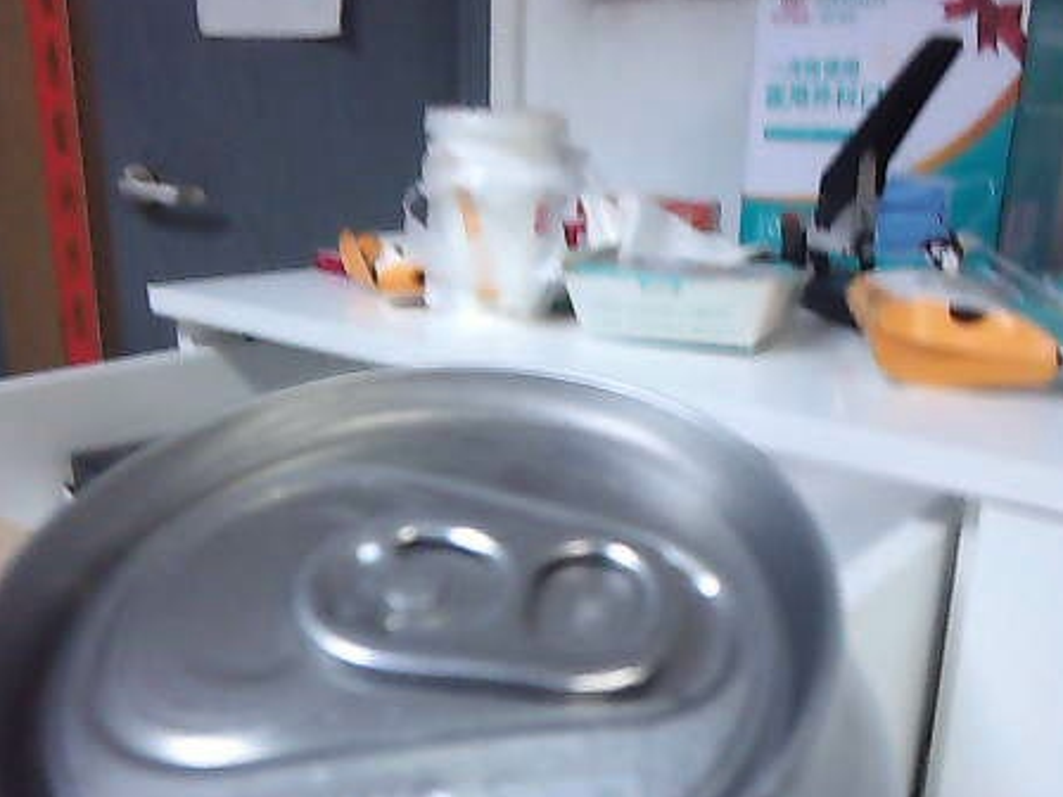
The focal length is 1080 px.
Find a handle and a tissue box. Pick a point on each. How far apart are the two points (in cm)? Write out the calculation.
Handle: at (141, 183), depth ~ 157.3 cm
Tissue box: at (841, 22), depth ~ 92.4 cm
Difference across the image ~ 85.9 cm
Depth difference = 157.3 - 92.4 = 64.9 cm
Total distance = sqrt(difference across the image**2 + depth difference**2) = sqrt(85.9**2 + 64.9**2) = 107.7 cm
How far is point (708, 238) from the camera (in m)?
0.957
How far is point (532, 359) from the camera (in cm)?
60.6
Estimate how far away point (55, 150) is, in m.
1.816
